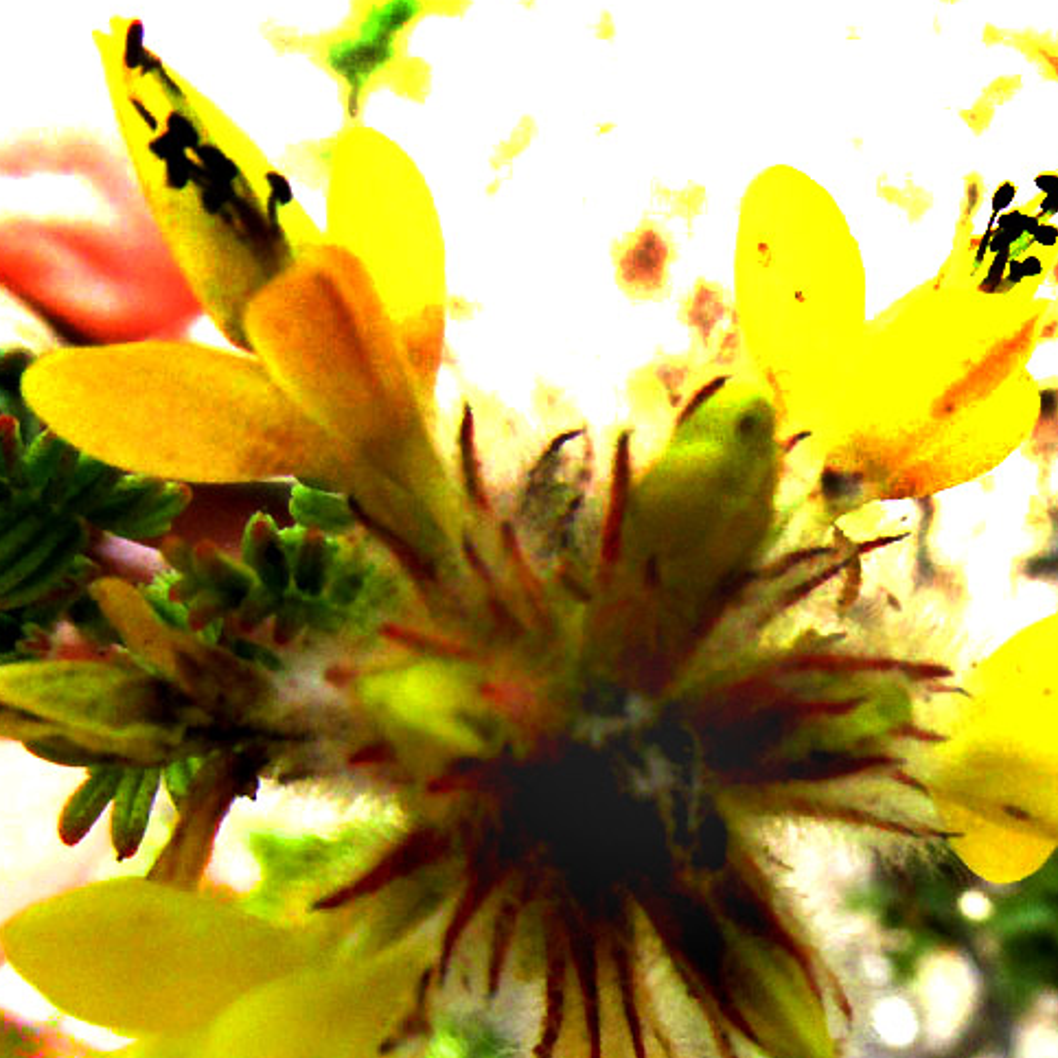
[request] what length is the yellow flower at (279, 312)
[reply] Approximately 1.7 cm.
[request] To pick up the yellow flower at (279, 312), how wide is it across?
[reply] 1.2 cm wide.
